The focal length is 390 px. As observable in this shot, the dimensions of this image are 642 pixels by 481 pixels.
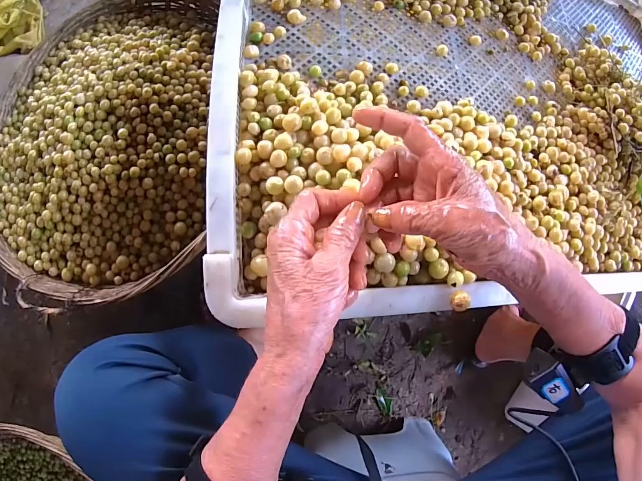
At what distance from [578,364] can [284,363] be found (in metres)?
0.224

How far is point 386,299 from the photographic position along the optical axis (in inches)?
13.32

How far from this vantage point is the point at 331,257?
23.0 cm

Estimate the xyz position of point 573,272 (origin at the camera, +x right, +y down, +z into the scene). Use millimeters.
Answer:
(169, 16, 219)

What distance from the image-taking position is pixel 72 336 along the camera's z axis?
24.21 inches

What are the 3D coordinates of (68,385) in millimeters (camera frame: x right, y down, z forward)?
(-205, 105, 242)

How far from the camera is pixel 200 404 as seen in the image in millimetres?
287

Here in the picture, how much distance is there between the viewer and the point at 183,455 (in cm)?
24.2

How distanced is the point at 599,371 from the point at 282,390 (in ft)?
0.771

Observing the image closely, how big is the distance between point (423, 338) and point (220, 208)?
0.505 meters

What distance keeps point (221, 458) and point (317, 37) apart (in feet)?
1.410

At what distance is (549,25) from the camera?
475mm

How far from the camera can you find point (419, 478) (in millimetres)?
438

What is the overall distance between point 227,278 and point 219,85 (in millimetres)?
192

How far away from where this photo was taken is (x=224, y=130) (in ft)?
1.129

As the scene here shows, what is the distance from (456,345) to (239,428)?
0.568 meters

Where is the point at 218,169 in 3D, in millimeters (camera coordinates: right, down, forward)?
(-92, -65, 338)

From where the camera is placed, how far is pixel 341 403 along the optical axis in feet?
2.197
